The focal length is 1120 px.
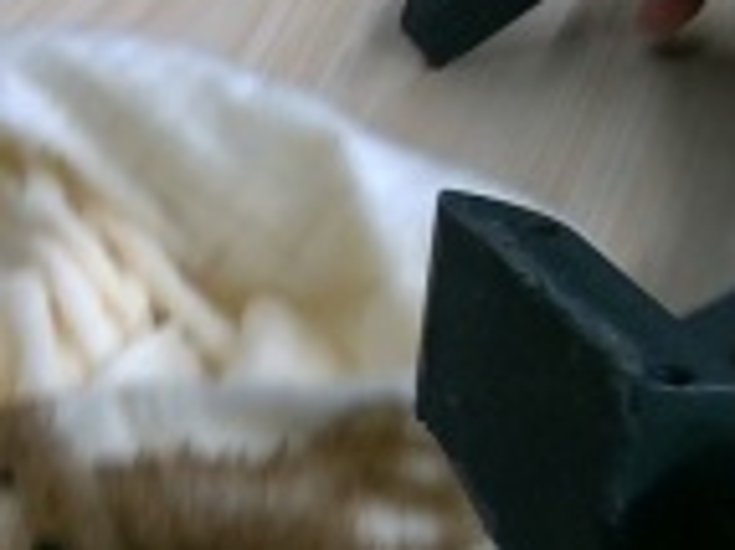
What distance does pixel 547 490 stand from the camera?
0.086 meters

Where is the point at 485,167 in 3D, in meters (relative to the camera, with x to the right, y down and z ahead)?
(0.025, -0.025, 0.262)

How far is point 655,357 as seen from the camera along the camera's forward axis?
7.9cm

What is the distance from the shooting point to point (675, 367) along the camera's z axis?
79mm

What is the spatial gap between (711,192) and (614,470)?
8.23 inches

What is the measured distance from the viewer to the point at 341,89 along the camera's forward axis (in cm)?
26.5

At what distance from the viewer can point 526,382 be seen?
89 millimetres

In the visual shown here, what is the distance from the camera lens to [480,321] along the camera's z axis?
9.6cm

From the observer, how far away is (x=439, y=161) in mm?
259

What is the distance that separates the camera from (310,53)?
0.269 meters

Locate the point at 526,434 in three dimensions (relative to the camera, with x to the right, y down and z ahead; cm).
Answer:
(1.1, 1.2, 8.9)

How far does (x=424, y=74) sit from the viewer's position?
275mm

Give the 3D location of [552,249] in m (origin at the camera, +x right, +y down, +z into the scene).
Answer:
(0.014, -0.002, 0.095)
